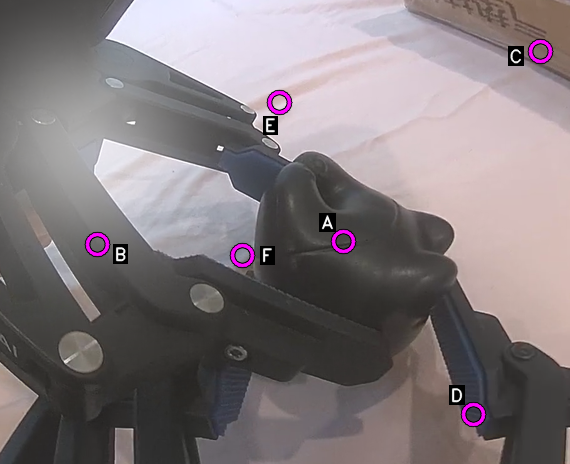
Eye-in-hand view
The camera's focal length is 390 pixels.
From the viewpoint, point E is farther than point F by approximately 67 millimeters.
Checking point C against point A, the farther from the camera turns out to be point C.
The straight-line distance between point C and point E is 186 millimeters.
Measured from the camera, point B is 68 millimeters away.
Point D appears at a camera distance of 68 millimeters.
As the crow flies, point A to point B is 54 millimeters.
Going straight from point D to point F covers 128 millimeters.
